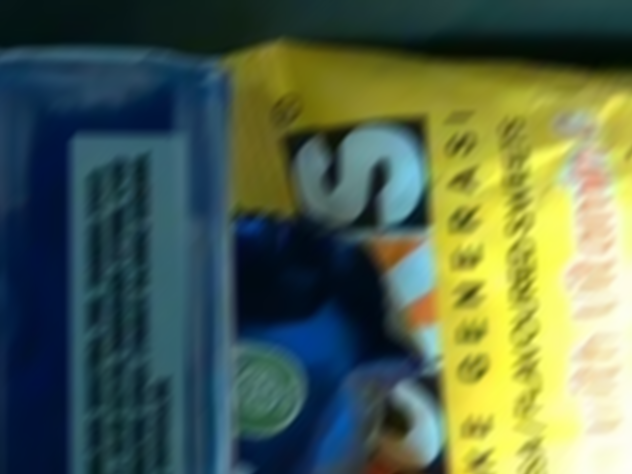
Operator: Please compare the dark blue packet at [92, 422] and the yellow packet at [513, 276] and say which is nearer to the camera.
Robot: the dark blue packet
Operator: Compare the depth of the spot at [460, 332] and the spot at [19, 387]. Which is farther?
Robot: the spot at [460, 332]
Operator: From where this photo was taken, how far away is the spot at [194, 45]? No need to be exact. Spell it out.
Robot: thirteen centimetres
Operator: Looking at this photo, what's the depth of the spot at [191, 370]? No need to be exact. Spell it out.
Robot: seven centimetres
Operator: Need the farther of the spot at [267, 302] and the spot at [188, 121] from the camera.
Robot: the spot at [267, 302]
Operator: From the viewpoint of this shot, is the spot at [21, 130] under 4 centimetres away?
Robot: nope
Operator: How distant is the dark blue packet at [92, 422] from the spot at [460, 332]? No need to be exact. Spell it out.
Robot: seven centimetres
